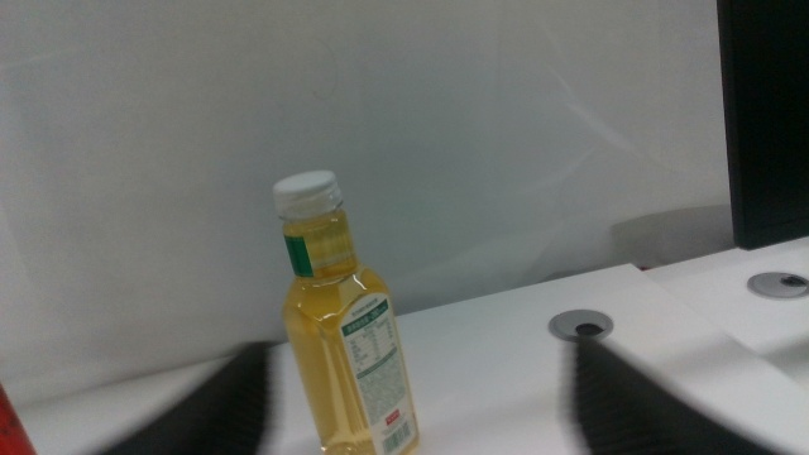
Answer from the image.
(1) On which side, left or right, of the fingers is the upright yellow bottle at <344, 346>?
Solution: left
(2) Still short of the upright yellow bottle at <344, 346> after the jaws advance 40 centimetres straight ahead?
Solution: no
